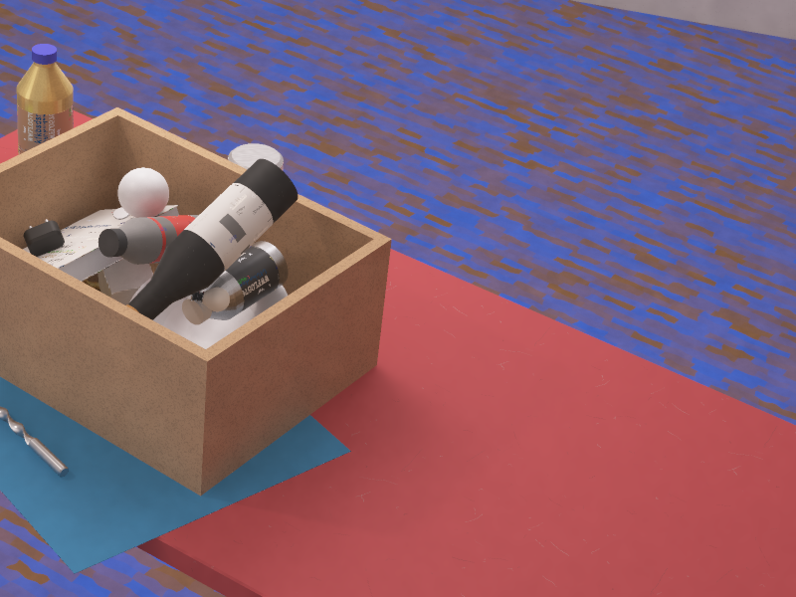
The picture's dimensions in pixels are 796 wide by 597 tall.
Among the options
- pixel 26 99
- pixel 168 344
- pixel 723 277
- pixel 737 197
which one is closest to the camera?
pixel 168 344

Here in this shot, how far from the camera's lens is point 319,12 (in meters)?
4.82

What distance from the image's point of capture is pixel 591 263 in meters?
3.91

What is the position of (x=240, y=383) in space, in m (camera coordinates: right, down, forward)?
(-0.156, 0.084, 1.731)

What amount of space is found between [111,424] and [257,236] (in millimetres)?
245

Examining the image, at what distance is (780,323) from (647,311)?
29.3 centimetres

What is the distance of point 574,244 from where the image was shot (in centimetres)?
396.6

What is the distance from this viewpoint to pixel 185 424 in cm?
172.3

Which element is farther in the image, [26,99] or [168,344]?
[26,99]

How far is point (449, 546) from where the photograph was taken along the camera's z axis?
173.4cm

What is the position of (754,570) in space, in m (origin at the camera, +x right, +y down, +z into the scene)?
(0.358, 0.273, 1.751)

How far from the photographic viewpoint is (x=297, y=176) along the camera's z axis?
13.407 feet

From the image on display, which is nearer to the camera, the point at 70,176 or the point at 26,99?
the point at 70,176

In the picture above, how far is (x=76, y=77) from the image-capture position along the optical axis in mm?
4374

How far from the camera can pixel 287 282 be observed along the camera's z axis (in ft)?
6.49

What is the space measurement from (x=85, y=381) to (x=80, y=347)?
1.59 inches

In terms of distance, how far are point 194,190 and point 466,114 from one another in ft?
8.10
